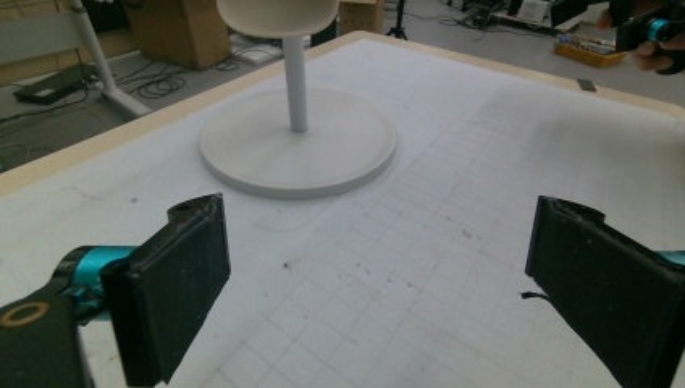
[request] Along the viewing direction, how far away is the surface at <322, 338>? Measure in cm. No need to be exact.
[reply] approx. 21 cm
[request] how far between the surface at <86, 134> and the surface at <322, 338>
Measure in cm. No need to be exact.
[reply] approx. 173 cm
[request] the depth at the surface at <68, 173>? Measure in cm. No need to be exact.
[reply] approx. 32 cm
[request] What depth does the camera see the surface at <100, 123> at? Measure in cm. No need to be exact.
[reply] approx. 159 cm
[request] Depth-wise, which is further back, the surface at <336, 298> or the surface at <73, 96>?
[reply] the surface at <73, 96>
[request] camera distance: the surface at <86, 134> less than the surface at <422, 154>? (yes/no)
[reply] no
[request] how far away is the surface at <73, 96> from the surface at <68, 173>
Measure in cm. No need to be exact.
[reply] approx. 190 cm
